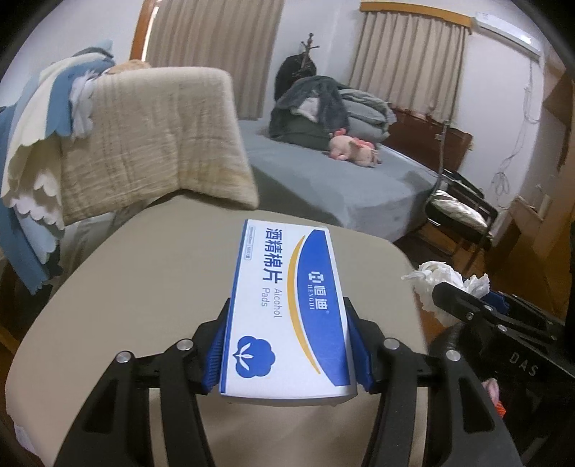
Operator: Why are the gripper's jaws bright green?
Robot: They aren't green; they're black.
Operator: The tissue located at column 431, row 278 and the beige table located at column 143, row 280: which one is nearer to the camera?
Robot: The tissue.
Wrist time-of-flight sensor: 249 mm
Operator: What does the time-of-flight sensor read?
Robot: The wrist time-of-flight sensor reads 249 mm.
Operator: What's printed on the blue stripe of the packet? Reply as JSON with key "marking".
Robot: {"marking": "a row of small white characters"}
Operator: Report the depth value at point column 470, row 211.
Robot: Approximately 97.7 centimetres.
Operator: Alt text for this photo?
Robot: A robot gripper reaches over a beige table in a bedroom, near a packet and a crumpled white wad.
